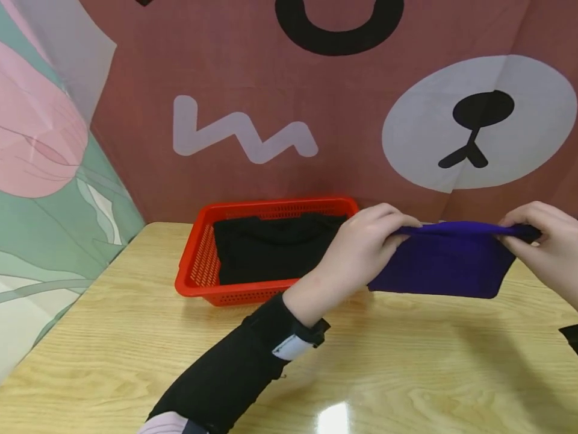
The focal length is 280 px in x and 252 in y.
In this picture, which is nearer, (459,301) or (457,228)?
(457,228)

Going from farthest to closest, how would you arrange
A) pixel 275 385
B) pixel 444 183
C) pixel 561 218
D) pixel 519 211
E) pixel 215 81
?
pixel 444 183
pixel 215 81
pixel 275 385
pixel 519 211
pixel 561 218

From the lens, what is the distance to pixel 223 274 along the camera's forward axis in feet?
2.44

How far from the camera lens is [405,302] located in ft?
1.73

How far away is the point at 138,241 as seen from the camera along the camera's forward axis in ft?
2.44

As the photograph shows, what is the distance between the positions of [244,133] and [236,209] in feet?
0.59

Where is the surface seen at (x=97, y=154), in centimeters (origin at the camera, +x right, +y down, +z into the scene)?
(-38.6, -14.2, 63.3)

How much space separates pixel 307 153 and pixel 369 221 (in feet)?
1.06

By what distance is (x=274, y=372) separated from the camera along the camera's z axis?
1.024ft

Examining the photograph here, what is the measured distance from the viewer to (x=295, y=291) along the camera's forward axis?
1.009ft

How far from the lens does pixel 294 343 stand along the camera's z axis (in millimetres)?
286

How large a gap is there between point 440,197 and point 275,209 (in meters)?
0.37

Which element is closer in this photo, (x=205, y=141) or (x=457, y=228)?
(x=457, y=228)

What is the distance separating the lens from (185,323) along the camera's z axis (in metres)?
0.54

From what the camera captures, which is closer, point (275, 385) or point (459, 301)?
point (275, 385)

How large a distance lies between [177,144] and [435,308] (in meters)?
0.62

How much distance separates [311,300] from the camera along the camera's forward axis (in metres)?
0.29

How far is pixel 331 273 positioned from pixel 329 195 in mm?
372

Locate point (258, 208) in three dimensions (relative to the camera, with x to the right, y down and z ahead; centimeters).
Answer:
(-6.5, -2.1, 64.6)

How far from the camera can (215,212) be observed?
0.65m

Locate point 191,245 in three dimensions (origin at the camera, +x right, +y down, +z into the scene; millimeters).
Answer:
(-180, 59, 559)

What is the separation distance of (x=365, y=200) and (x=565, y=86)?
39.7 centimetres

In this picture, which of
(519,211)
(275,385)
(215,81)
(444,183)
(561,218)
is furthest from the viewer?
(444,183)
